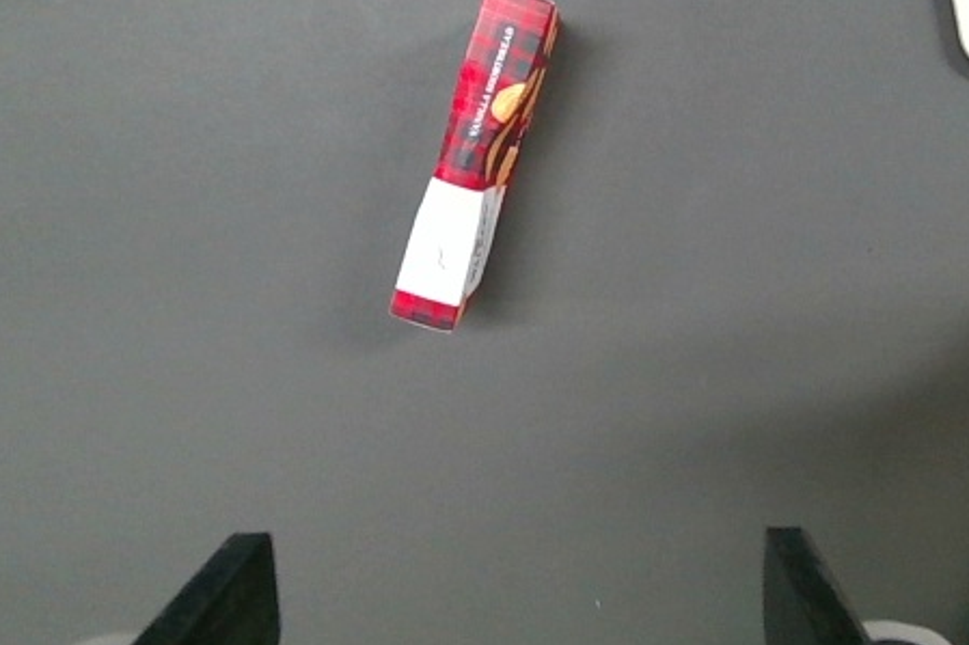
How far ahead of the fingertips is the red cookie box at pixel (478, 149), measured along the gripper's pointing direction? Answer in a sentence.
=> Only counting the approach direction, the red cookie box is forward of the fingertip plane by 0.370 meters.
In camera terms, does the TCP go up or down to point at the red cookie box? Answer in a sentence.
=> In the gripper's camera frame, the direction toward the red cookie box is up.
Compute the lateral displacement of the red cookie box from the center of the fingertips. Answer in a sentence.
=> The arm's lateral step to align the jaws with the red cookie box is 0.046 meters left.
